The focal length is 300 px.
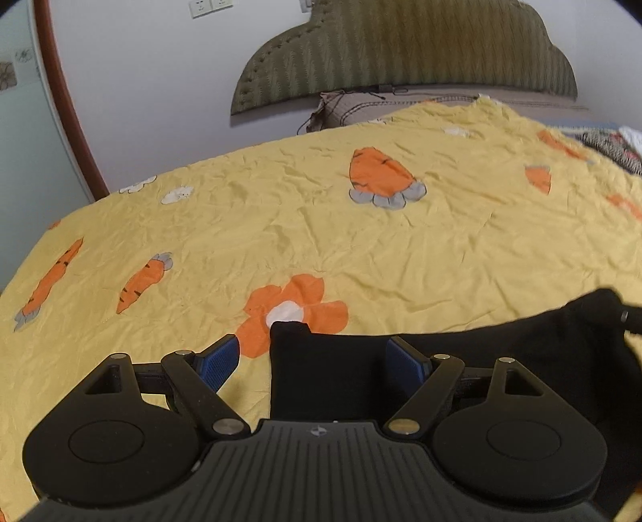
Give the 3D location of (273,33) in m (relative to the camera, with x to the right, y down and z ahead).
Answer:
(-0.177, -0.958, 0.931)

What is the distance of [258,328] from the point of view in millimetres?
244

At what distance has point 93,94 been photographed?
881 mm

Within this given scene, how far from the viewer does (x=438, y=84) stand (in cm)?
113.5

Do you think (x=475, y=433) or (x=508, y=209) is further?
(x=508, y=209)

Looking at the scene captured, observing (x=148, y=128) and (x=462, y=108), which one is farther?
(x=148, y=128)

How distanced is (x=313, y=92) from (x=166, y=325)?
3.819ft

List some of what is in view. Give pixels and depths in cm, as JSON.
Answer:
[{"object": "orange flower", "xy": [297, 309], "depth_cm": 25.0}, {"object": "green padded headboard", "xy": [405, 52], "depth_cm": 102.1}, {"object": "yellow bedspread", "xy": [321, 225], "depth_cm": 33.6}, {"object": "black pants", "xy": [488, 345], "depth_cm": 16.5}]

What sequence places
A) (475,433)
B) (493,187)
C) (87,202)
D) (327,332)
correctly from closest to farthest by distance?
(475,433) → (327,332) → (493,187) → (87,202)

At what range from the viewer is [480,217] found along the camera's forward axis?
30.8 centimetres

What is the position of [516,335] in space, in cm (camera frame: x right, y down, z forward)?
(13.4, 4.4, 16.7)

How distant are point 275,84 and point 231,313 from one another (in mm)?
1126

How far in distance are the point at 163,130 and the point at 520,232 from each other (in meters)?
1.349

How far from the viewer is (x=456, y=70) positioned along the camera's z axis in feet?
3.576

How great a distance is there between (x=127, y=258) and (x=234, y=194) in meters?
0.188

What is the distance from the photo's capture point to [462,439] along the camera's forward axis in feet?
0.174

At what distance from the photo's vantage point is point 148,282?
0.314 meters

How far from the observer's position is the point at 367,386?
167 millimetres
